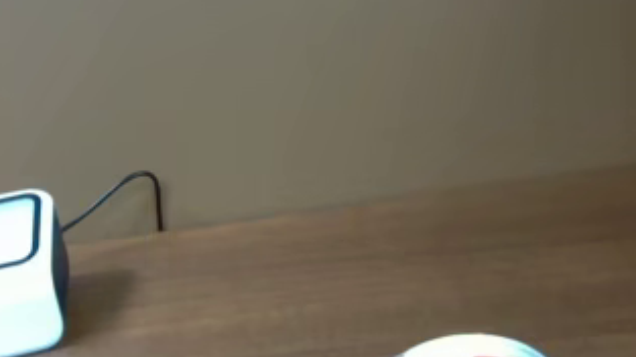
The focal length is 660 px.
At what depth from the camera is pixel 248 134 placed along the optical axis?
2.019 ft

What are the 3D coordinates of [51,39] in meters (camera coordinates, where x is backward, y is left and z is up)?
(-0.568, 0.234, 0.122)

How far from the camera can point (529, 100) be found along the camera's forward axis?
24.56 inches

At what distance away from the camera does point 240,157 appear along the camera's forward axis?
62.3 cm

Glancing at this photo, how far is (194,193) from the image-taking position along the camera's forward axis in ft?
2.077

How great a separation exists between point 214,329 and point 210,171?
196 mm

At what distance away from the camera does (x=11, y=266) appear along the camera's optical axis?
0.463 metres

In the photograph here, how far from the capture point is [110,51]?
57.6 cm

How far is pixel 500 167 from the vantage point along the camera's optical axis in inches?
25.48

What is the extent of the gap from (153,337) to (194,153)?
0.204 m

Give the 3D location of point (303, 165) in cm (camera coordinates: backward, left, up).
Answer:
(-63.0, 1.5, 1.2)

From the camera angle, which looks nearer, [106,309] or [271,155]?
[106,309]

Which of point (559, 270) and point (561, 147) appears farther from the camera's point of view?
point (561, 147)

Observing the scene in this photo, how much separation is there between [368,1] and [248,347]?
31.2cm

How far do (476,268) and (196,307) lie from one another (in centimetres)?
21.6

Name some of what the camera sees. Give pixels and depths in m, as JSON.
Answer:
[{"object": "scanner", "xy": [1, 280], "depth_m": 0.450}]

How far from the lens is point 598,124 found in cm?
63.8
